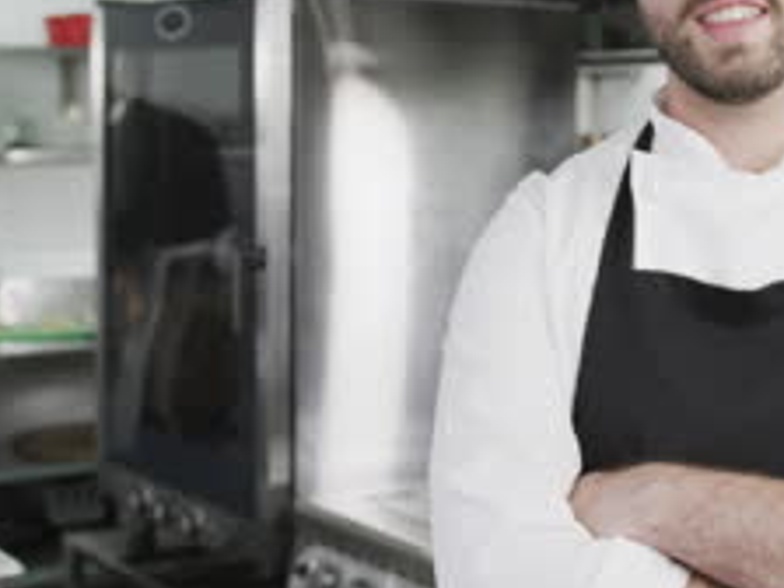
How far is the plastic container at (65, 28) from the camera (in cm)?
602.0
